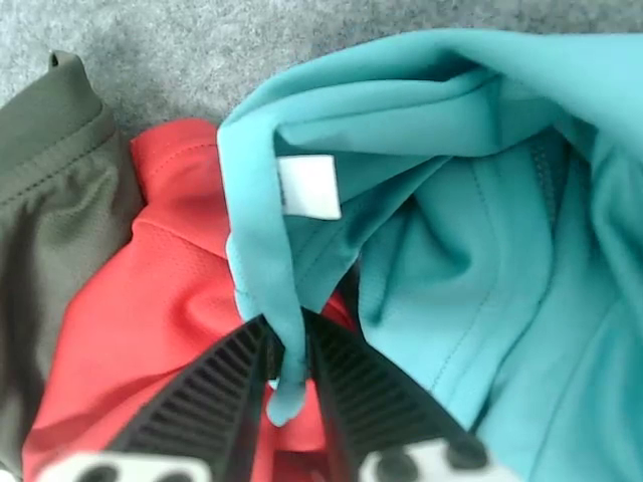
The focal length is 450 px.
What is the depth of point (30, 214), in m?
0.133
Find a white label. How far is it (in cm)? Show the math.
Position in the image: (308, 180)
Opposite edges: (306, 155), (311, 217)
Span in pixels = √((311 - 306)² + (217 - 155)²) = 62 px
Actual span ≈ 1.5 cm
Depth = focal length × actual span / span in pixels = 450 × 1.5 / 62 = 10.9 cm
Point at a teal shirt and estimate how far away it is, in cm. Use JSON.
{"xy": [485, 148], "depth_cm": 12.2}
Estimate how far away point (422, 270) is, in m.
0.131
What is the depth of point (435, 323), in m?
0.130
